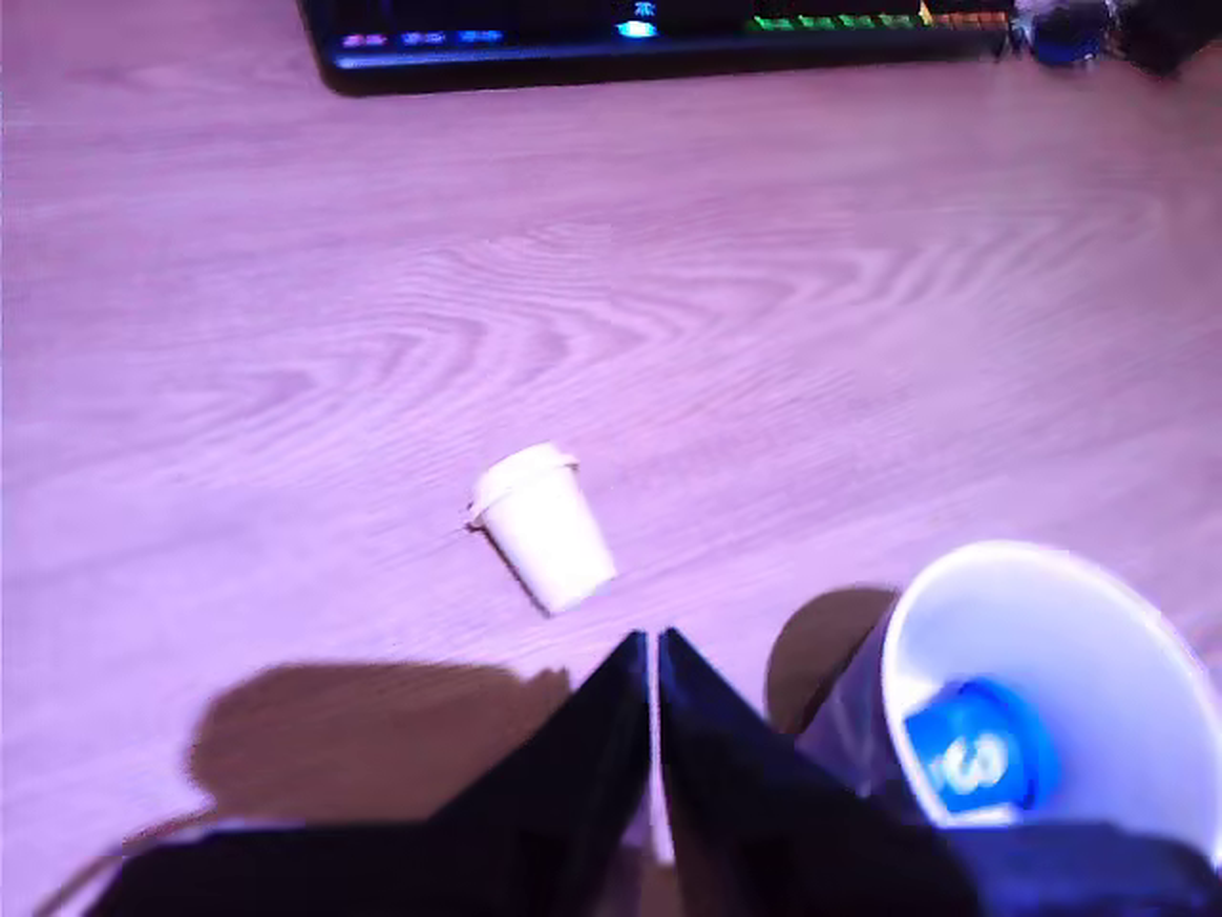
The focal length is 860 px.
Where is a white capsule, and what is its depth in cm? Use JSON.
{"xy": [543, 530], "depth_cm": 24.8}
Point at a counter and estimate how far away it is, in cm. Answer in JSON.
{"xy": [800, 306], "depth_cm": 34.8}
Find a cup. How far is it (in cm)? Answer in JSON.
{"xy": [1039, 629], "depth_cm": 22.6}
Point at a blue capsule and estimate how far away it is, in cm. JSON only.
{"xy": [978, 749], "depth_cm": 22.6}
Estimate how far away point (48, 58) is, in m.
0.340
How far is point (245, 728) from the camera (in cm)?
22.7
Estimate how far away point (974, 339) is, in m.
0.358
